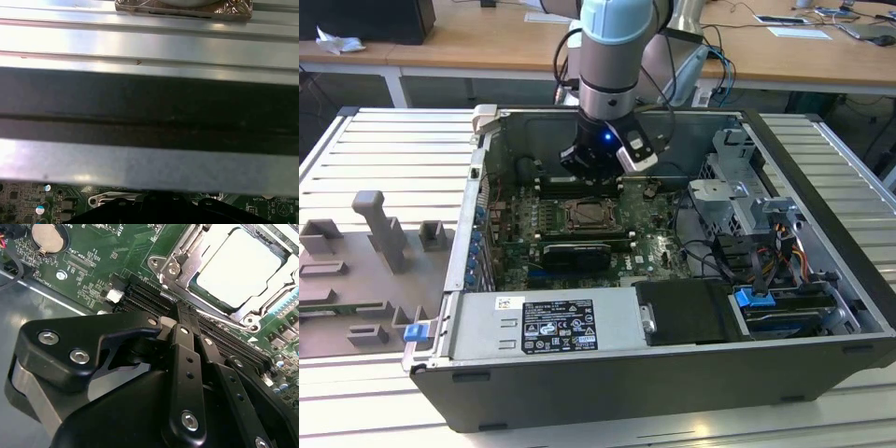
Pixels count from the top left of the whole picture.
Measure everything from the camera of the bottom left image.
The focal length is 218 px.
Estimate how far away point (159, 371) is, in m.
0.087
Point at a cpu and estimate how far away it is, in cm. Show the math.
Location: (239, 266)
Edge pixels: (219, 299), (260, 242)
Size in pixels = sqrt((260 - 219)^2 + (299 - 242)^2) = 70 px
True size ≈ 4.4 cm
Distance = focal length * true size / size in pixels = 218 * 4.4 / 70 = 13.7 cm
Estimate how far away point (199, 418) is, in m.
0.065
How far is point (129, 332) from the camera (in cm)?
9.6
